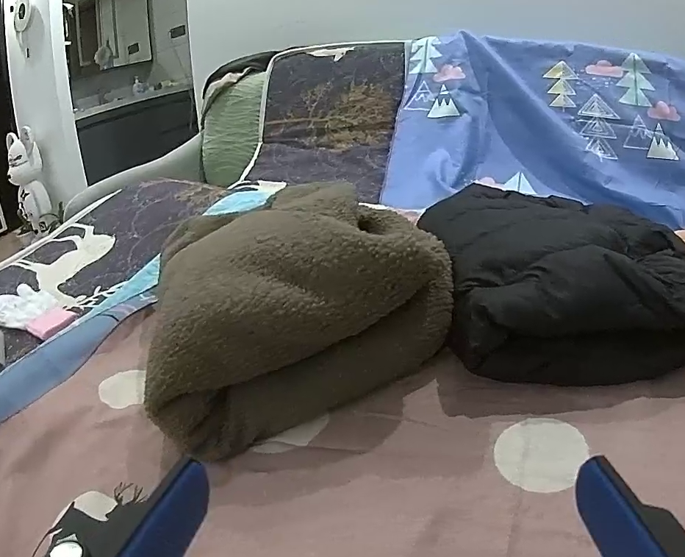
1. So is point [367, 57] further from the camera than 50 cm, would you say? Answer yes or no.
Yes
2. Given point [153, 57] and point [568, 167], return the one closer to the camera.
Point [568, 167]
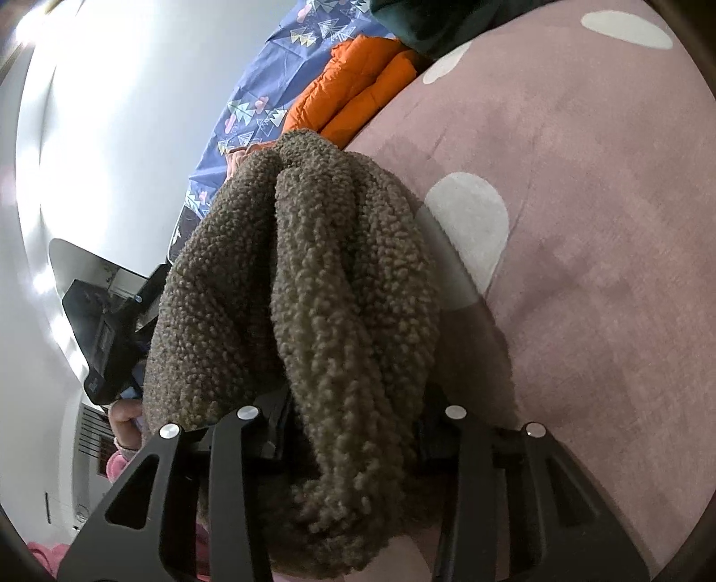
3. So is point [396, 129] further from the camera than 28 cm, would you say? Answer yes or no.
No
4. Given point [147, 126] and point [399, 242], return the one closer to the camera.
Point [399, 242]
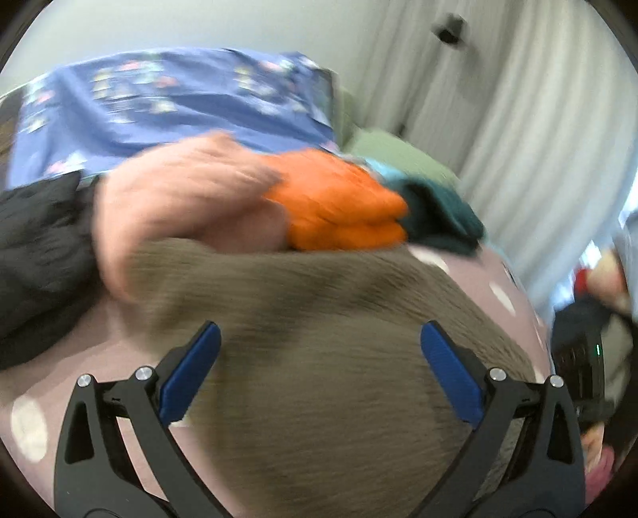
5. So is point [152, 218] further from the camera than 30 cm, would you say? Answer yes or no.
No
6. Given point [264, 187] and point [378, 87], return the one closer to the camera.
Point [264, 187]
